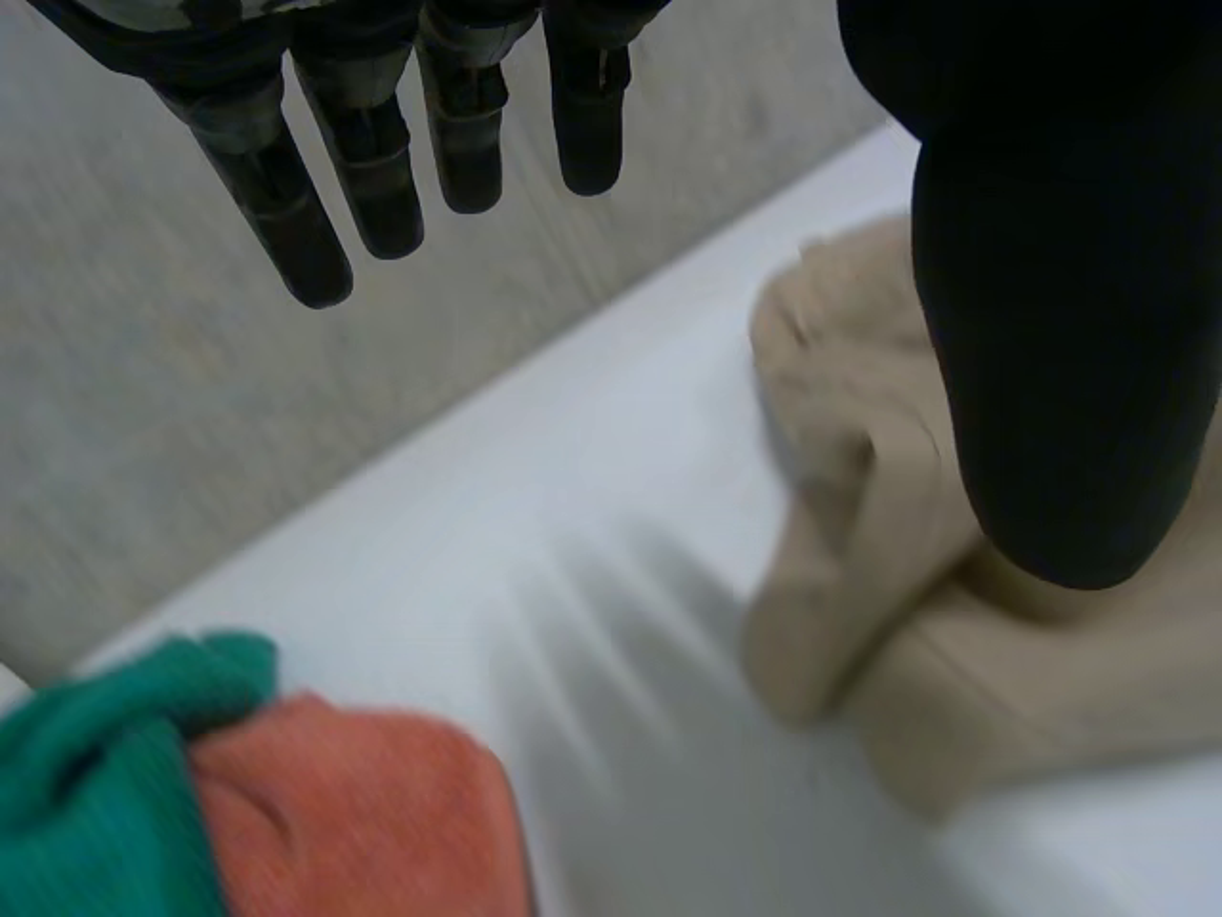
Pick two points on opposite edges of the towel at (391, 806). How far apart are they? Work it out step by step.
Real size: about 9.6 cm
Endpoints: (201, 806), (514, 806)
Size in the image = 514 - 201 = 313 px
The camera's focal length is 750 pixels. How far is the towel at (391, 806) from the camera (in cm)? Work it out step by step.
Depth = focal length * real size / size in the image = 750 * 9.6 / 313 = 23.0 cm
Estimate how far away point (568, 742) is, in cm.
24.5
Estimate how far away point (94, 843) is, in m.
0.214
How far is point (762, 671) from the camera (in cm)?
22.5
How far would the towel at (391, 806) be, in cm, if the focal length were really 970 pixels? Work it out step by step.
Depth = focal length * real size / size in the image = 970 * 9.6 / 313 = 29.8 cm
